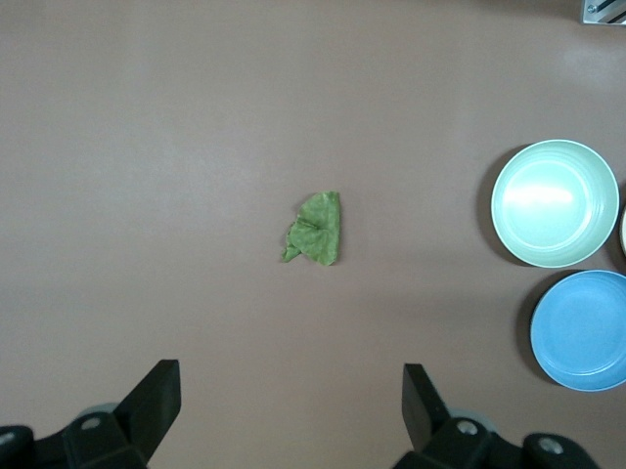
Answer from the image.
**The green lettuce — how wide is it in reality? Reply in plain English.**
About 0.077 metres, judging by the image.

**Give me the range from the camera to the blue plate at column 586, row 331. Reply in plain English.**
Looks like 0.614 metres.

**How far does the green lettuce lie from the point of view of this shot? Reply in plain English.**
Its depth is about 0.587 metres.

**Depth estimate for the mint plate at column 556, row 202, please. Reply in plain English.**
The mint plate at column 556, row 202 sits about 0.598 metres away.

